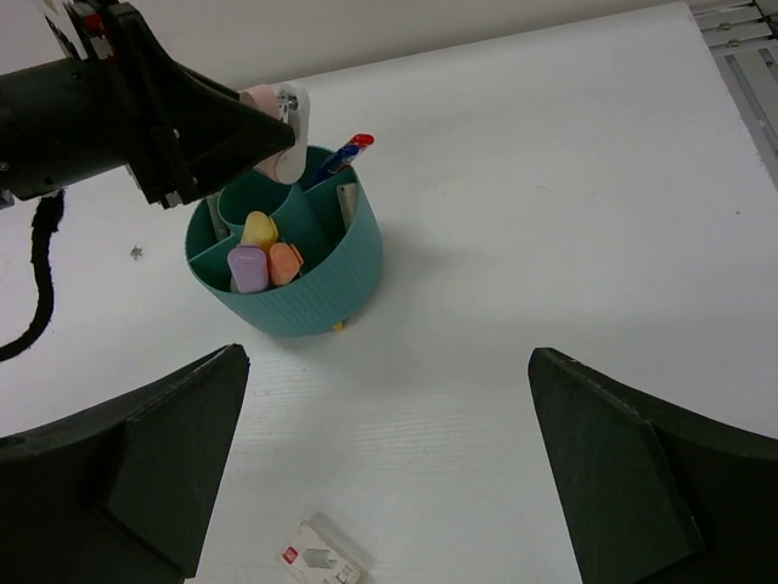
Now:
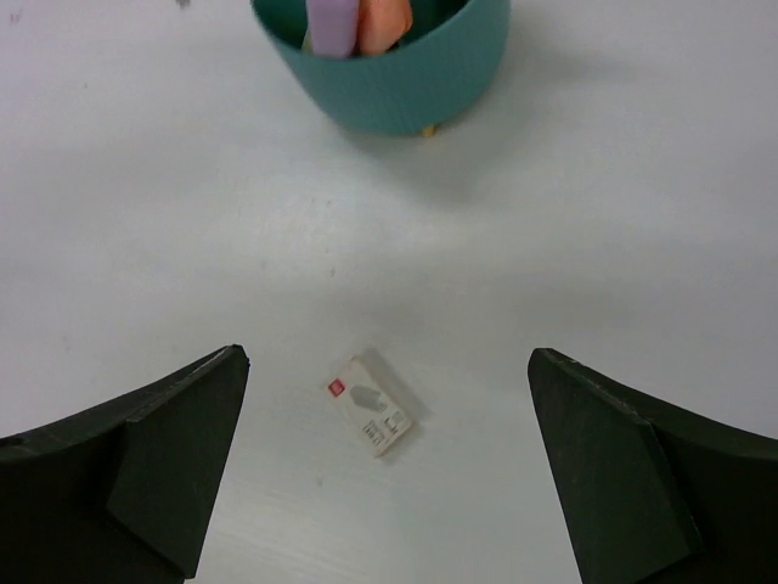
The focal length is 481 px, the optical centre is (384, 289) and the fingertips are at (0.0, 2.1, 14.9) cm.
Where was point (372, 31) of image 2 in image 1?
[277, 272]
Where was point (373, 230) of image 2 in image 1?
[307, 409]
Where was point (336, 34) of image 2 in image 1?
[253, 277]
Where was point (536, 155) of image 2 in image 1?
[424, 327]
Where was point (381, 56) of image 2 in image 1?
[288, 285]
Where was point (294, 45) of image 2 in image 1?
[224, 290]
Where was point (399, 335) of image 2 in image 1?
[339, 492]
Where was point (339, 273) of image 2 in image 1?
[282, 450]
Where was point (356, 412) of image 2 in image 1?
[309, 574]
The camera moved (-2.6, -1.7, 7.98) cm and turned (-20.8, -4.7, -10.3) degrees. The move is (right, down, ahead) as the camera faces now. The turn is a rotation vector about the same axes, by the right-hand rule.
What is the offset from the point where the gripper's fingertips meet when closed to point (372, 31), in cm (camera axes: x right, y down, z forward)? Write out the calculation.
Match in image 1: (277, 272)
Lens distortion: too large to triangulate
Depth ≈ 21.4 cm
Right of the camera = (x − centre x) × depth ÷ focal length = (372 − 384) × 21.4 ÷ 481 = -0.5 cm
Down from the camera = (y − centre y) × depth ÷ focal length = (31 − 289) × 21.4 ÷ 481 = -11.5 cm
Offset = (right, down, depth) − fingertips = (-0.5, -11.5, 21.4) − (0.0, 2.1, 14.9) = (-0.5, -13.6, 6.5) cm
Between the fingers? no
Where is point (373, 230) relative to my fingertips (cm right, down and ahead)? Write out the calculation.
Match in image 1: (307, 409)
Lens distortion: small
Without the rotation = (307, 409) rotated by (20.8, 4.7, 10.3) degrees = (344, 221)
Disparity in x = 344 − 373 = -29 px
Pixels from centre = 344 − 384 = -40 px
Depth = (focal length × move right − pixels from centre × move ahead) ÷ disparity = (481 × (-2.6) − (-40) × 7.98) ÷ (-29) = (-1250.6 − (-319.2)) ÷ (-29) = -931.4 ÷ (-29) = 32.1 cm
Right of the camera = (x − centre x) × depth ÷ focal length = (373 − 384) × 32.1 ÷ 481 = -0.7 cm
Down from the camera = (y − centre y) × depth ÷ focal length = (230 − 289) × 32.1 ÷ 481 = -3.9 cm
Offset = (right, down, depth) − fingertips = (-0.7, -3.9, 32.1) − (0.0, 2.1, 14.9) = (-0.7, -6.0, 17.2) cm
Between the fingers? no
